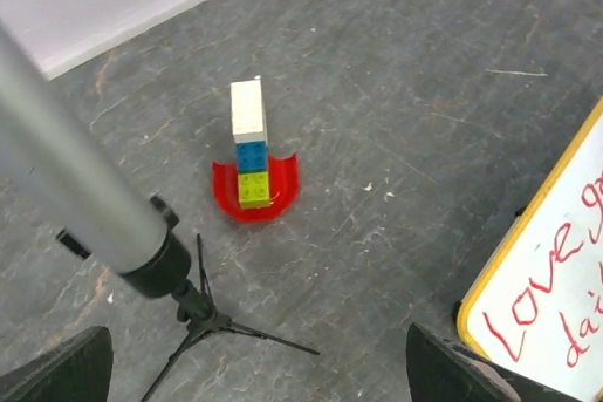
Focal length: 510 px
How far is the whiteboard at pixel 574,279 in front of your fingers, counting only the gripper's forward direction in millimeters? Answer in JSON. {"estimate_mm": 176}
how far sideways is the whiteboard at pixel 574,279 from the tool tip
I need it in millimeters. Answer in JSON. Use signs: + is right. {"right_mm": 259}
